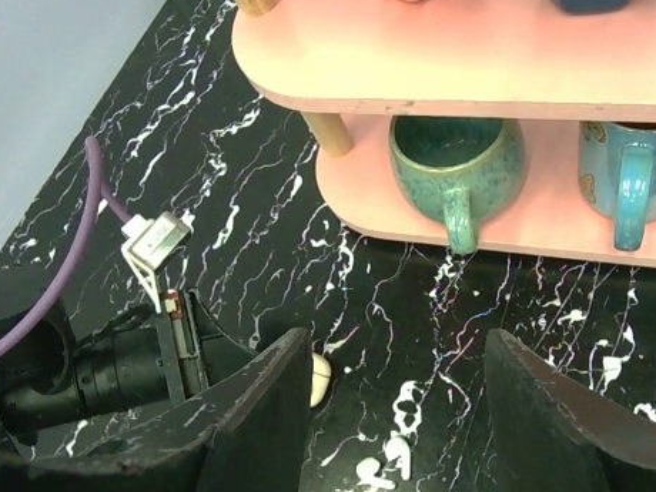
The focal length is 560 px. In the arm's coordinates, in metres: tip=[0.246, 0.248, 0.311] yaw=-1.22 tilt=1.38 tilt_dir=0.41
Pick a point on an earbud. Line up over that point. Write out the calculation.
Earbud: at (397, 449)
Spot straight below the gripper: (519, 489)
Gap right in the picture ≈ -0.090 m
Gap up in the picture ≈ 0.032 m
Picture right, in the arm's axes = (cos(yaw), sin(yaw)) = (cos(-1.22), sin(-1.22)) = (0.344, -0.939)
Picture up, in the arm's axes = (-sin(yaw), cos(yaw)) = (0.939, 0.344)
Move = gap right × picture right + gap up × picture up = -0.090 × (0.344, -0.939) + 0.032 × (0.939, 0.344) = (-0.001, 0.096) m
New position = tip + move = (0.246, 0.248) + (-0.001, 0.096) = (0.245, 0.344) m
Distance to move = √((-0.001)² + 0.096²) = 0.096 m
Lined up to begin with (within 0.02 m)? 0.096 ≥ 0.02, so no
